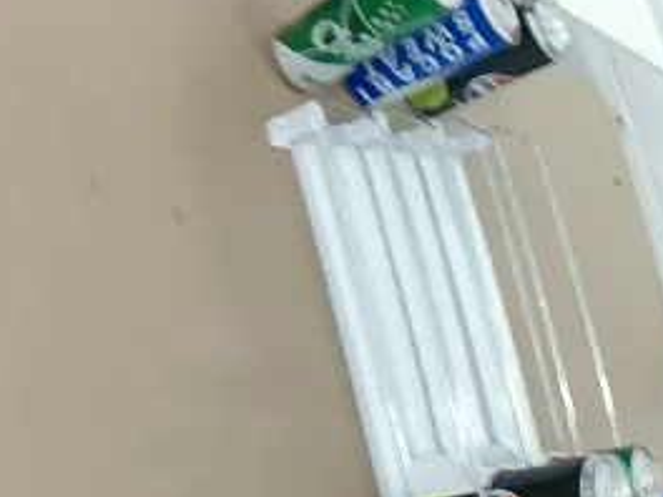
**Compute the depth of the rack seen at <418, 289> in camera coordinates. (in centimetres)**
I'd say 66.9 centimetres.

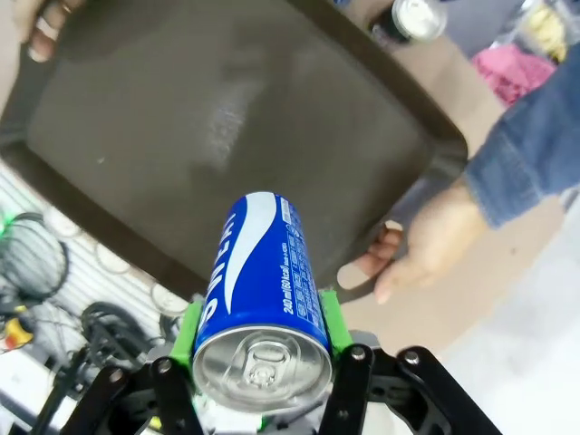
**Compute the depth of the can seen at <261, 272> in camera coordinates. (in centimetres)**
I'd say 12.4 centimetres.

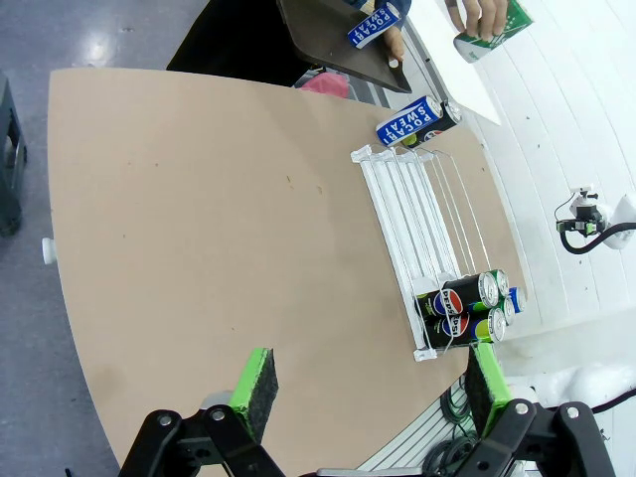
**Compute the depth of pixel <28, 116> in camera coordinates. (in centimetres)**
I'd say 97.4 centimetres.

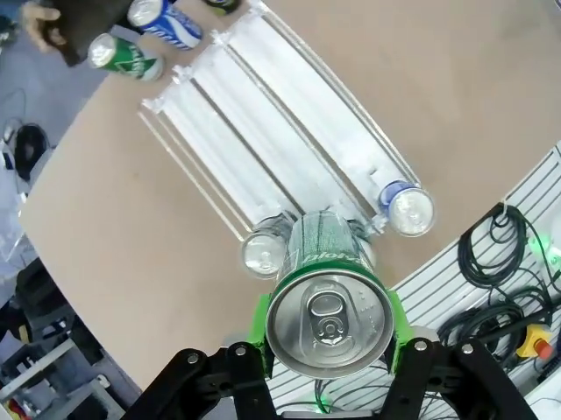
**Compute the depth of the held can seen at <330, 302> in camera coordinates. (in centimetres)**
I'd say 10.9 centimetres.

